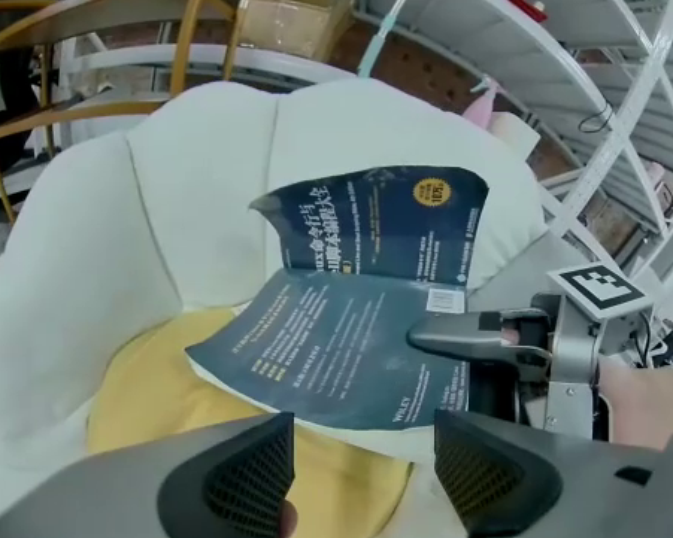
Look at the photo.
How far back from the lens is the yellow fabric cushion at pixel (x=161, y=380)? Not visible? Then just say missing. About 0.200m.
